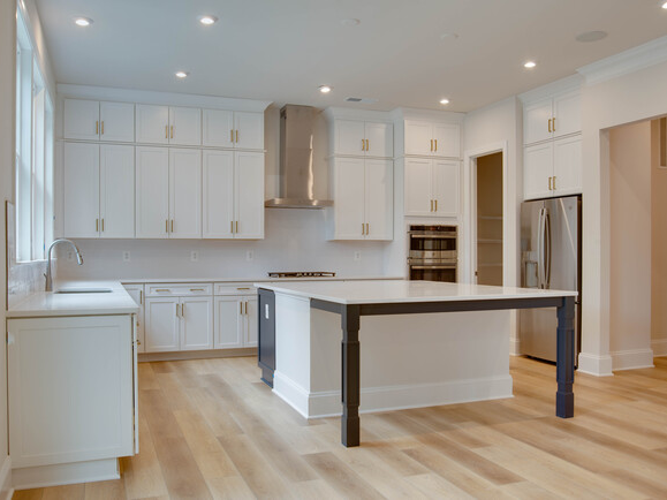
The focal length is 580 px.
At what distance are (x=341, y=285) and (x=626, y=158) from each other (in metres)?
2.95

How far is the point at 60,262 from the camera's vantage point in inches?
241

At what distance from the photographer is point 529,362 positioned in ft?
18.7

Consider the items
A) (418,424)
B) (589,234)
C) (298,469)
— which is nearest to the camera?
(298,469)

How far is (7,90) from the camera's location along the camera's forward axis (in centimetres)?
286

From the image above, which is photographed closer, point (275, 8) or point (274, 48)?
point (275, 8)

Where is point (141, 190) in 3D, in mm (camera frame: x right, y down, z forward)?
(-1986, -613, 6079)

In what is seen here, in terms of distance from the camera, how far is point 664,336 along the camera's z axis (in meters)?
6.03

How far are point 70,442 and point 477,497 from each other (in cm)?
189

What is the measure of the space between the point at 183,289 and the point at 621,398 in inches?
161

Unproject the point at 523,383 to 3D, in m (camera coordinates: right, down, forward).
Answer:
(1.57, 1.10, 4.78)

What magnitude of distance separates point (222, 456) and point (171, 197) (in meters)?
3.64

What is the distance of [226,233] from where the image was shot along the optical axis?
20.8ft

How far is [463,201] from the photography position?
6.93 m

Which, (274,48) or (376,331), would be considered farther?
(274,48)

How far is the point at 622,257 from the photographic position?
17.4 ft

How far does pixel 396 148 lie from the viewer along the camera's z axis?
6900 millimetres

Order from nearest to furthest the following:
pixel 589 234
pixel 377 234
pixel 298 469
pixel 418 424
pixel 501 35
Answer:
1. pixel 298 469
2. pixel 418 424
3. pixel 501 35
4. pixel 589 234
5. pixel 377 234

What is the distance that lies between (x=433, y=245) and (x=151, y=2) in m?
4.07

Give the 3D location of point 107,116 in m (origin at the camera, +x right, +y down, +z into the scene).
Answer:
(-2.29, -1.35, 5.97)

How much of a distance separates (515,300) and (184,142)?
3.99 metres

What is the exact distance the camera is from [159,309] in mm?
5881

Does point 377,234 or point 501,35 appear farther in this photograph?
point 377,234
